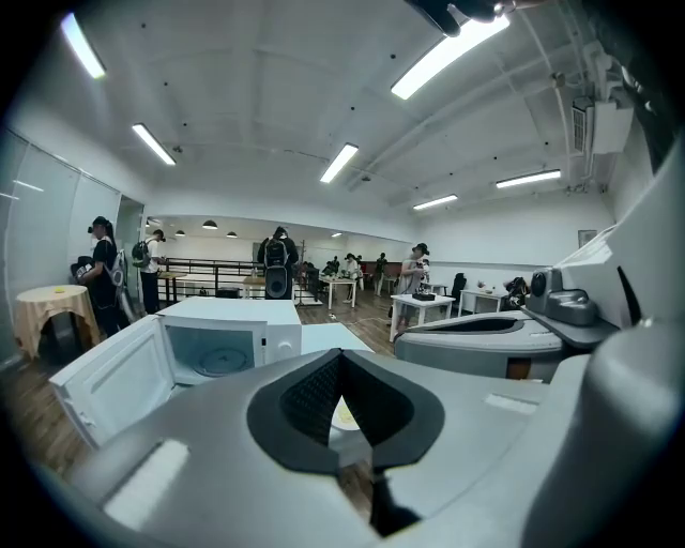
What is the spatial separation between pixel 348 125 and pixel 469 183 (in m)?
3.10

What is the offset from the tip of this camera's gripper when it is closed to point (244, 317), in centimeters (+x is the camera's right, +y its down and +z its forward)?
(-28.8, 8.1, 30.4)

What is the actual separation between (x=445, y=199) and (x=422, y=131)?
164.9cm

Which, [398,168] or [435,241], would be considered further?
[435,241]

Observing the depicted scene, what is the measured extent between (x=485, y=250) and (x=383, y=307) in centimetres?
330.2

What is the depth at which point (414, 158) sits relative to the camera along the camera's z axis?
2763 millimetres

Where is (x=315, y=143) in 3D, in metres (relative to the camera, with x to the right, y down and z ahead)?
(-0.546, -2.568, 2.756)

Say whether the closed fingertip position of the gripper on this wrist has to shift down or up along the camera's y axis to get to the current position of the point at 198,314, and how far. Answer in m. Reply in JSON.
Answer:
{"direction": "down", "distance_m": 0.074}

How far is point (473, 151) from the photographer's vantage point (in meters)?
2.09

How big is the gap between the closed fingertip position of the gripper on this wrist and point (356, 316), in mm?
3635

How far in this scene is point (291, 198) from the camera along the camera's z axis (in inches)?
149.92

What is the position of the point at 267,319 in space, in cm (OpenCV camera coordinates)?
(-21.4, 13.9, 42.6)

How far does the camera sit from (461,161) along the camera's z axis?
2.43 metres

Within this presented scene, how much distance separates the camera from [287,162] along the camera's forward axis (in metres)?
3.37

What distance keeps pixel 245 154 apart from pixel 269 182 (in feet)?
2.89

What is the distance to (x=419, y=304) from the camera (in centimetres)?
194.2

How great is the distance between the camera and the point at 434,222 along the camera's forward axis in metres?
4.96

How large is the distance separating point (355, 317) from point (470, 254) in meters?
3.76

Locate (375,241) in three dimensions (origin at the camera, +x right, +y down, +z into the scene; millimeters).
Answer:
(1292, -1155, 6215)

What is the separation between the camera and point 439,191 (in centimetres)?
371.1

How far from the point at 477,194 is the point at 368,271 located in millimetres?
4307

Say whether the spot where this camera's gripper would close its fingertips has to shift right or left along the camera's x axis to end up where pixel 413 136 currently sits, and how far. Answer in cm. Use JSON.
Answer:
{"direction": "right", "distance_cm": 124.9}

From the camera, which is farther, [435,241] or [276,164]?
[435,241]

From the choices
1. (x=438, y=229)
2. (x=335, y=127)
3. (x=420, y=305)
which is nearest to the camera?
(x=420, y=305)

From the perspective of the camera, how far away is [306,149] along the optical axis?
292.0cm

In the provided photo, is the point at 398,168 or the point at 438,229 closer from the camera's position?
the point at 398,168

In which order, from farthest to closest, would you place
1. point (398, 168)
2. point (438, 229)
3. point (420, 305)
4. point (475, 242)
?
1. point (438, 229)
2. point (475, 242)
3. point (398, 168)
4. point (420, 305)
